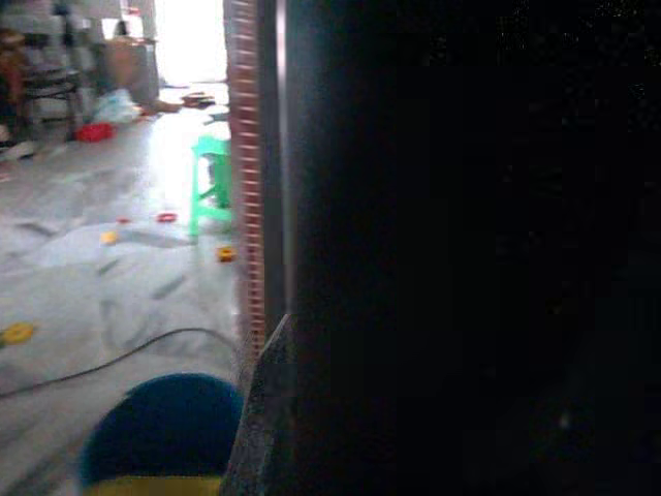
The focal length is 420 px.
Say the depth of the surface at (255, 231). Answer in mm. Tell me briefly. Maybe 692 mm.
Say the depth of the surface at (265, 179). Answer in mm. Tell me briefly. Maybe 636 mm.
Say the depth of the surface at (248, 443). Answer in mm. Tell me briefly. Maybe 64 mm.
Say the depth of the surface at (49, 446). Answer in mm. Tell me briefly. Maybe 912 mm.
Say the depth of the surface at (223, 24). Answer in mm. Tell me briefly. Maybe 627 mm.
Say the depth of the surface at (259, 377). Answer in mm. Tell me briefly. Maybe 67 mm.
